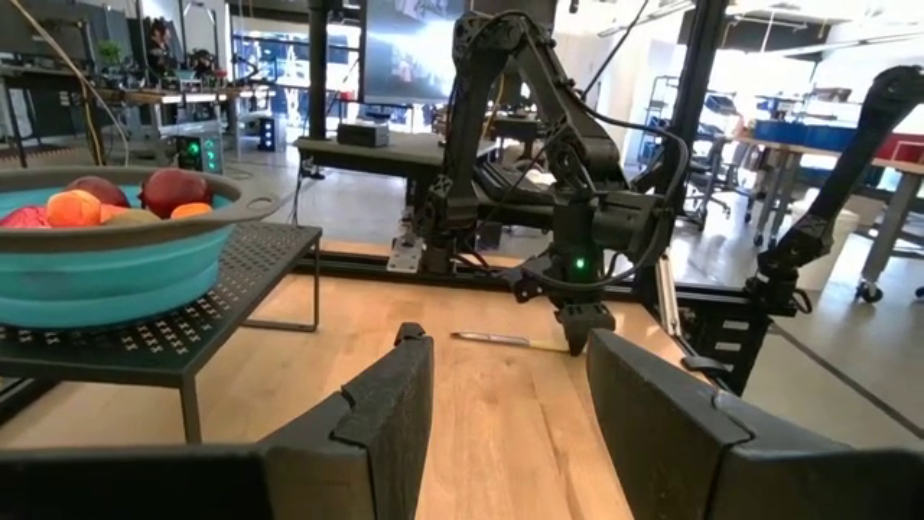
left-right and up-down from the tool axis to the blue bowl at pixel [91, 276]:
0.230 m left, 0.044 m down
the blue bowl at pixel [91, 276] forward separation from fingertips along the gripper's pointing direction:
0.155 m
